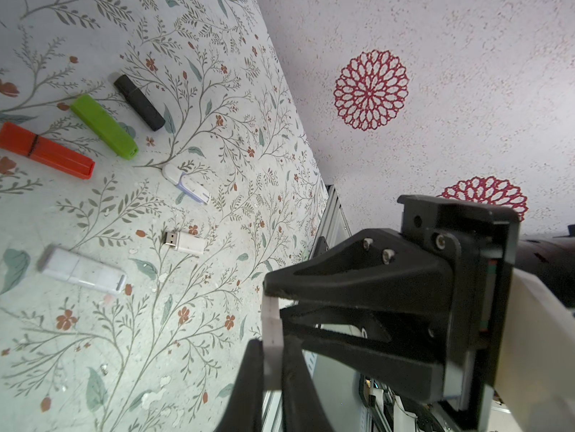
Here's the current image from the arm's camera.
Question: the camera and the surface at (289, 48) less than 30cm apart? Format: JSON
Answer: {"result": false}

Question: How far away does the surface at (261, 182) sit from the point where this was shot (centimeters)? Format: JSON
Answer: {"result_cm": 40.8}

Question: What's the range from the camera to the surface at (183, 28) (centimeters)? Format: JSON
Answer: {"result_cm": 30.3}

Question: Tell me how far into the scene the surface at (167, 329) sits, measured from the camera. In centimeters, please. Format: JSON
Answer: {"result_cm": 23.2}

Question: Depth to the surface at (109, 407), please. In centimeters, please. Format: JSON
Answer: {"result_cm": 18.5}

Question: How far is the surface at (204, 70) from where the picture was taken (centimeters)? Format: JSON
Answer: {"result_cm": 32.5}

